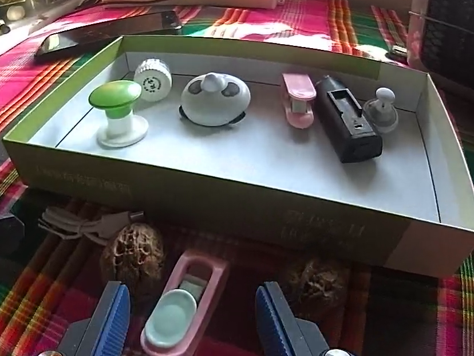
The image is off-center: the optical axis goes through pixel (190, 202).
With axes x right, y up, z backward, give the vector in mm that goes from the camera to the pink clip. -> [66, 62, -201]
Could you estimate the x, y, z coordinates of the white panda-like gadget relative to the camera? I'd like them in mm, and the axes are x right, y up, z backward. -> [17, 65, -218]
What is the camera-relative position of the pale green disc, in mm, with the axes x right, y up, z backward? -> [-2, -40, -118]
